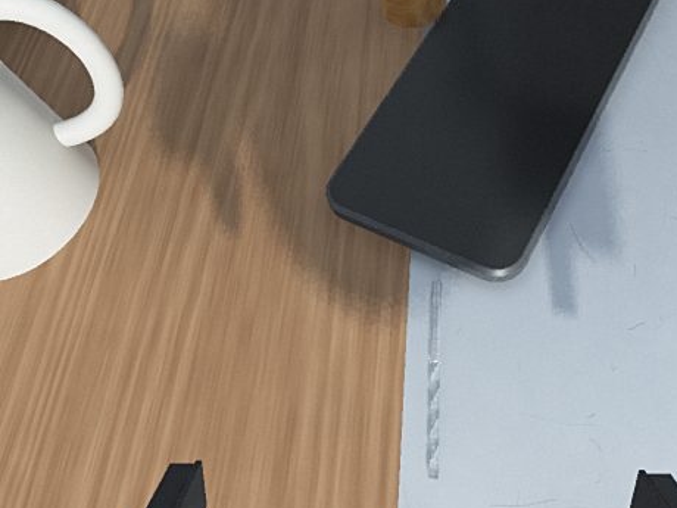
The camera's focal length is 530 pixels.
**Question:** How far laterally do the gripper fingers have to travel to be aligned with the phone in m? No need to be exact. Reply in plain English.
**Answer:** Something like 0.03 metres right.

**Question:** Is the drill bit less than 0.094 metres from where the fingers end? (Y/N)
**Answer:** Y

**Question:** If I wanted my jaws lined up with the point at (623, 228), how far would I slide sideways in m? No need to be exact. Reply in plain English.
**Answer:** Around 0.07 metres right.

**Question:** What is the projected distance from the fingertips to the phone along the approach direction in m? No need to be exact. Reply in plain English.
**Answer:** That'd be 0.11 metres.

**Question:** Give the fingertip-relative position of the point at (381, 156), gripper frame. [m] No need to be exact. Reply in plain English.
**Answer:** Move 0.01 metres left, 0.05 metres up and 0.11 metres forward.

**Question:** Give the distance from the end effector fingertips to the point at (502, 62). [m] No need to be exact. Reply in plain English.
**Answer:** Something like 0.16 metres.

